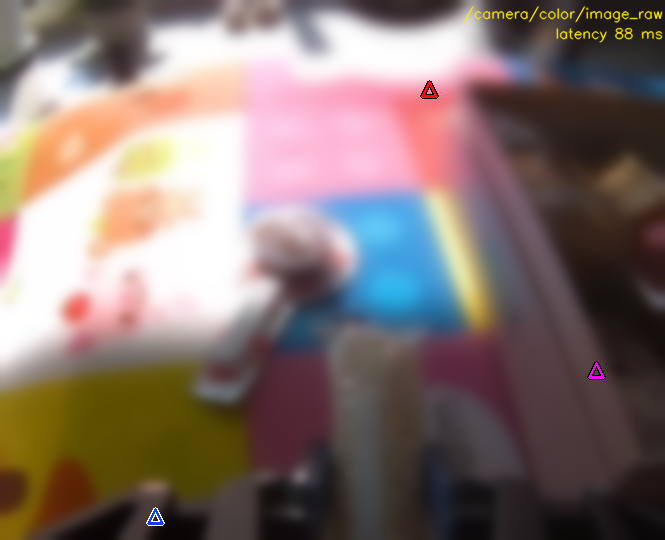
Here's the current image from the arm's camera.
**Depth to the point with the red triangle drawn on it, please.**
It's about 14.4 in away.

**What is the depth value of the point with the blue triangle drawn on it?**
Its depth is about 3.1 in.

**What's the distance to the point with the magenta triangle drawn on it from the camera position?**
The depth is 5.4 in.

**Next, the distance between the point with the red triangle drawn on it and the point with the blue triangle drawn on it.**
Just about 13.9 in.

